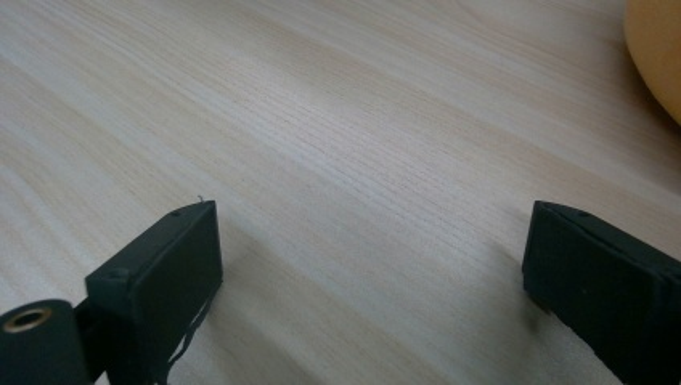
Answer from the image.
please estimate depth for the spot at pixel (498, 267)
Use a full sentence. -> Measured from the camera, the spot at pixel (498, 267) is 0.104 m away.
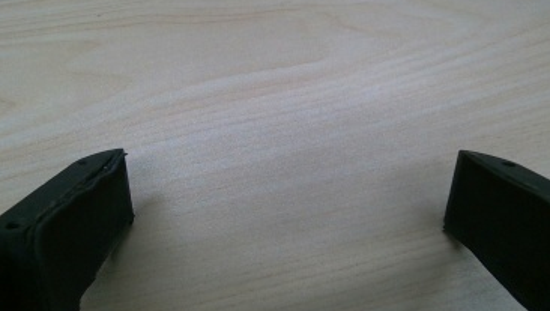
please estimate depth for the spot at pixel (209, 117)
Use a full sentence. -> Measured from the camera, the spot at pixel (209, 117) is 0.113 m away.
